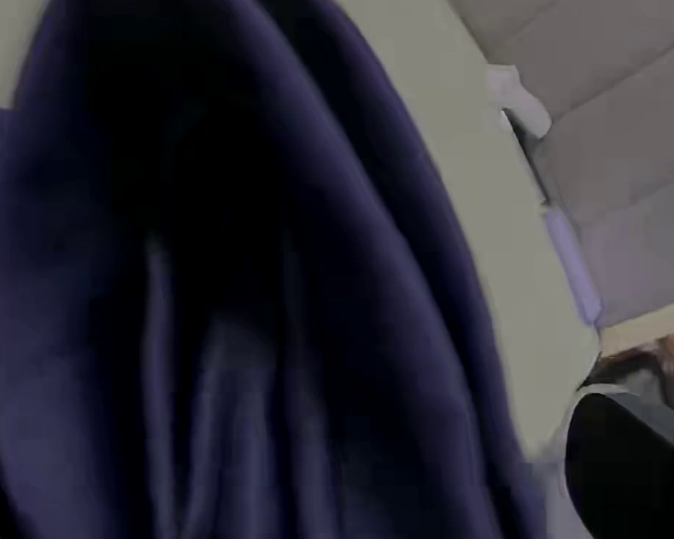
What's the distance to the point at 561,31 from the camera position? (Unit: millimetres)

490 millimetres.

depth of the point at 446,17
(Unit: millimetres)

576 millimetres.

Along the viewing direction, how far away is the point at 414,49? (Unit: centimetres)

43 centimetres.

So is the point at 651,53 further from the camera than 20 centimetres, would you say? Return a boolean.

True

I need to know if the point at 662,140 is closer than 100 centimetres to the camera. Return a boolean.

True

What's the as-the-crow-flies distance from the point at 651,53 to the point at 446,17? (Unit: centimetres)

33 centimetres.

